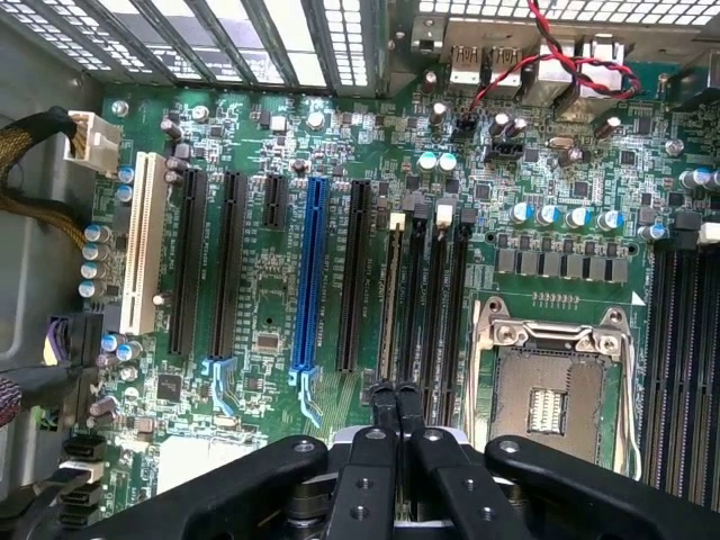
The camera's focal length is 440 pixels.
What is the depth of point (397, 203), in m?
0.214
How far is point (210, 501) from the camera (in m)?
0.079
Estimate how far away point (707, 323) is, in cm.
20.2
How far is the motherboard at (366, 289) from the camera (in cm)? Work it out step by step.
True size ≈ 27.5 cm
Edges: (87, 301), (652, 278)
Size in pixels = √((652 - 87)² + (301 - 278)²) = 565 px
Distance from the camera = focal length × true size / size in pixels = 440 × 27.5 / 565 = 21.4 cm
